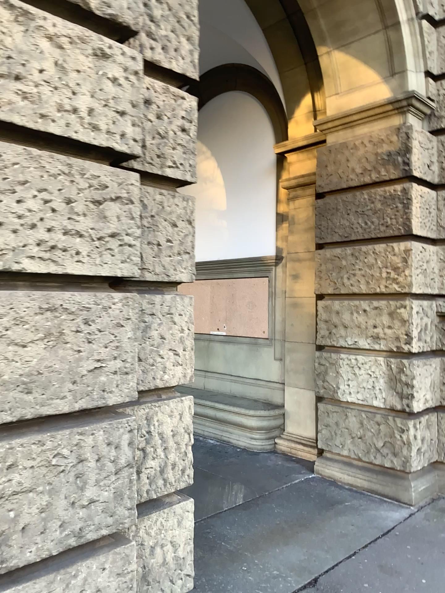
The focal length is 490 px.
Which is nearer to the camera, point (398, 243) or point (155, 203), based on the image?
point (155, 203)

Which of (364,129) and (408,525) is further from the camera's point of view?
(364,129)

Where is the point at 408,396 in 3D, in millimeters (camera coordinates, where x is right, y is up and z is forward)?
(1604, -914, 4238)

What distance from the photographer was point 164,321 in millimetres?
2344

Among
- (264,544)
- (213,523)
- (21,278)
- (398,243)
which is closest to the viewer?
(21,278)

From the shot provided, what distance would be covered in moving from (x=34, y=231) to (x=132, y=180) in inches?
19.2

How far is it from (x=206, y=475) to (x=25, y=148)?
12.7ft

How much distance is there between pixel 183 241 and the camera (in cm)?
246

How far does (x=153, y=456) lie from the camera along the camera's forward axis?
7.54ft

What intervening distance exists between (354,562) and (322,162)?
11.5ft

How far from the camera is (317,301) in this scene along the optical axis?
4957 millimetres

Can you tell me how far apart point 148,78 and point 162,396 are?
59.9 inches

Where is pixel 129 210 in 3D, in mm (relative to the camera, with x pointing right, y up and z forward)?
(-380, 328, 2037)

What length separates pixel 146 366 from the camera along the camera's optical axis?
2.16m

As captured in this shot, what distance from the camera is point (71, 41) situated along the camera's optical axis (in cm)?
185

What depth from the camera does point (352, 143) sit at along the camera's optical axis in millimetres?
4656

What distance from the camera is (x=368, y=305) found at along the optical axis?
4500mm

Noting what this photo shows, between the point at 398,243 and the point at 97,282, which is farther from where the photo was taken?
the point at 398,243

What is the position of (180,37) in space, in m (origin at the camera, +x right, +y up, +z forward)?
(-0.20, 1.24, 2.41)

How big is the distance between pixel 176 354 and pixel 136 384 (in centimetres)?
36

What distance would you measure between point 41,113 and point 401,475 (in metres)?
4.06

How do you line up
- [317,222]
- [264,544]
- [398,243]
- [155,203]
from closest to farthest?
[155,203] < [264,544] < [398,243] < [317,222]

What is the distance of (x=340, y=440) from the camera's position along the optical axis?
4691 millimetres
